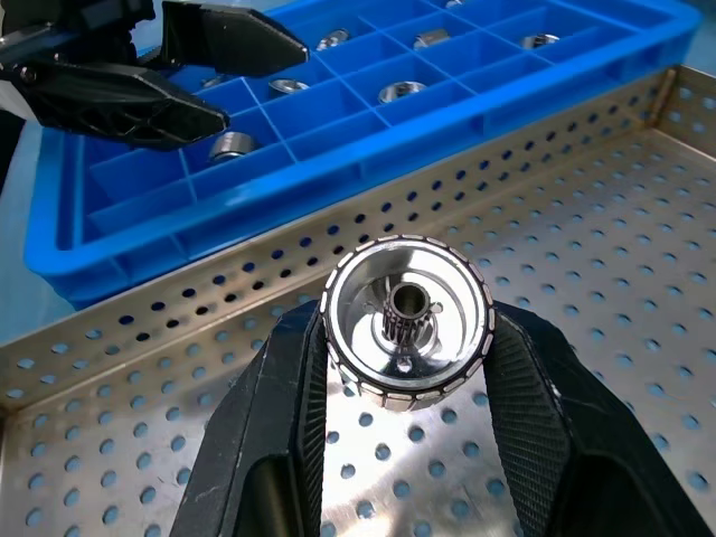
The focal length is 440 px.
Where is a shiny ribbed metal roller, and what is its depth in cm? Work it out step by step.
Position in the image: (406, 304)
Opposite edges: (328, 338), (491, 303)
Size in the image = sqrt((491 - 328)**2 + (338 - 303)**2) = 167 px
Physical size ~ 3.3 cm
Distance = focal length * physical size / size in the image = 440 * 3.3 / 167 = 8.7 cm
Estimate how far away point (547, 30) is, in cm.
32.7
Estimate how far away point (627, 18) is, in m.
0.278
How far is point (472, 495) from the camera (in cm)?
15.6
